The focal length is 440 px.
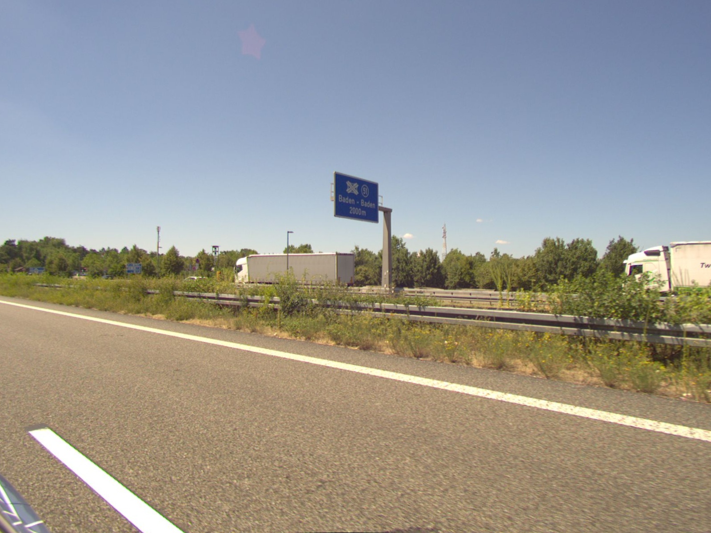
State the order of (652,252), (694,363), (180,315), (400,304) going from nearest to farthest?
(694,363) → (400,304) → (180,315) → (652,252)

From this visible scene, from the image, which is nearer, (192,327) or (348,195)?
(192,327)

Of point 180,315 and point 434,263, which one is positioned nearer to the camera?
point 180,315

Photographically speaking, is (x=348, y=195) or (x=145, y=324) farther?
(x=348, y=195)

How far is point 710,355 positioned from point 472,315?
3.39 metres

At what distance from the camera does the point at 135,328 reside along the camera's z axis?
11445 millimetres

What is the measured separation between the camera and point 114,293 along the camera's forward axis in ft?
61.3

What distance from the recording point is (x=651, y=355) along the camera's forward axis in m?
5.90

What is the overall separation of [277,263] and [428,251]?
1719cm

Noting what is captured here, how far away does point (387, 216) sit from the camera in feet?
114

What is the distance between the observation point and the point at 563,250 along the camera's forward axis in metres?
42.0

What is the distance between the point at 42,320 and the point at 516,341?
13.9m

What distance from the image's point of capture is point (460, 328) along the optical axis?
8.13 meters

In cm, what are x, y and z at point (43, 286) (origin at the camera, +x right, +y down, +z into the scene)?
(-1855, 113, 2610)

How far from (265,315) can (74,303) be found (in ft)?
39.1

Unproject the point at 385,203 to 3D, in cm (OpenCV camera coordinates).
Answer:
(221, -458, 3291)

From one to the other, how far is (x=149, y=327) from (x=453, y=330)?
8.17 meters

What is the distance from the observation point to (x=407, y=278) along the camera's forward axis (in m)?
51.8

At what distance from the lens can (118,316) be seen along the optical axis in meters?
15.0

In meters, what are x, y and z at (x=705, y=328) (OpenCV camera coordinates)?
(4.57, 0.79, 5.87)

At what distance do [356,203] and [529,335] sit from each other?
975 inches

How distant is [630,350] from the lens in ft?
22.4

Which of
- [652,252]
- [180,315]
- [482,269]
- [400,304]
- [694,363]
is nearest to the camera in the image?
[694,363]
